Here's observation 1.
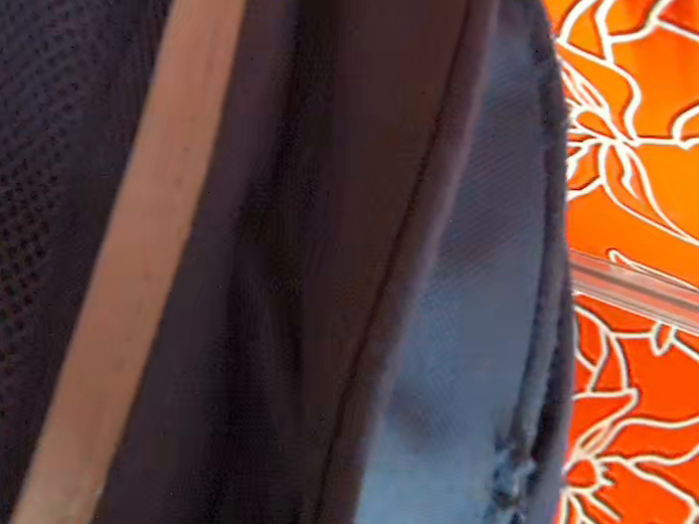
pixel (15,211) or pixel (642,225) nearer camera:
Pixel (15,211).
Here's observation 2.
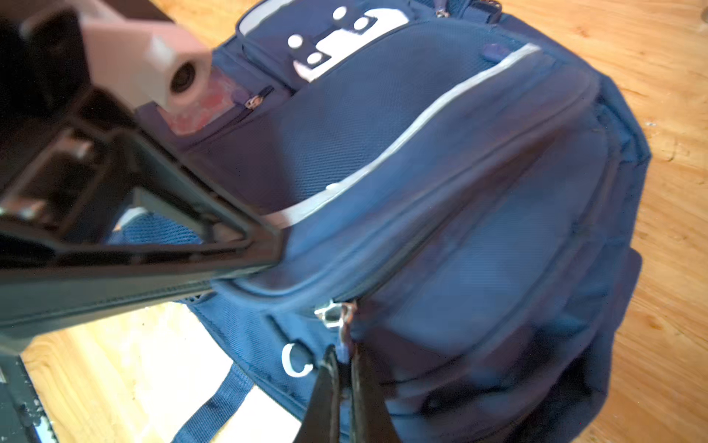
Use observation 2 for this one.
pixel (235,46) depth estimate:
0.255 m.
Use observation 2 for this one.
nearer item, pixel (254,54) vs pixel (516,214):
Pixel (516,214).
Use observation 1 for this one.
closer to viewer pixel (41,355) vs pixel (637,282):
Pixel (41,355).
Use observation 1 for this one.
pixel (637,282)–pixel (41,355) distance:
0.774 m.
